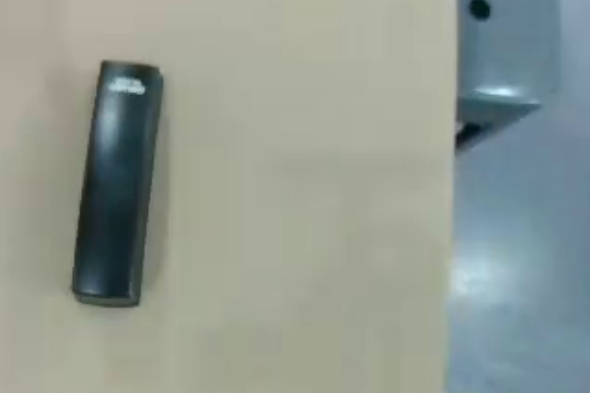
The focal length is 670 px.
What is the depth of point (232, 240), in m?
0.344
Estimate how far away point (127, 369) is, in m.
0.336
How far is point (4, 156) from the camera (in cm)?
31.4
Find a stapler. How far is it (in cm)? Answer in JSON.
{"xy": [119, 184], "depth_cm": 28.5}
